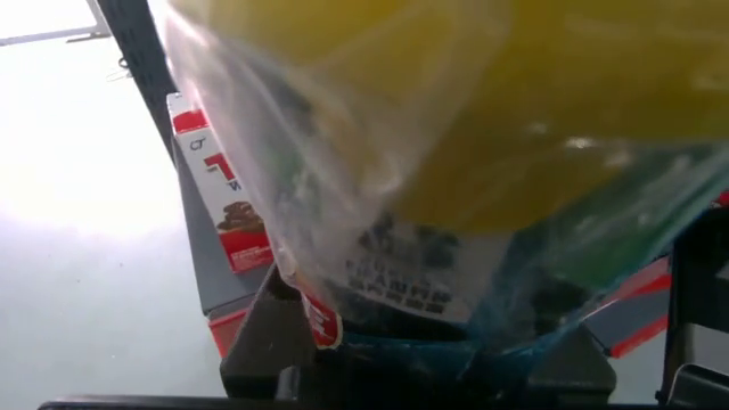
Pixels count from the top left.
### Tell me the distance from the viewpoint to pixel (254, 265). Report lengths in cm. Roughly is fine.
~30 centimeters.

### So how far is pixel (254, 265) from pixel (252, 288)? Report lengths in cm. Roughly is fine.
~2 centimeters.

### From the camera, how far is pixel (252, 288)? Report lengths in cm. Roughly is fine.
~29 centimeters.

### I'd like the distance from the camera to pixel (236, 311). Report lengths in cm. Roughly is fine.
~28 centimeters.

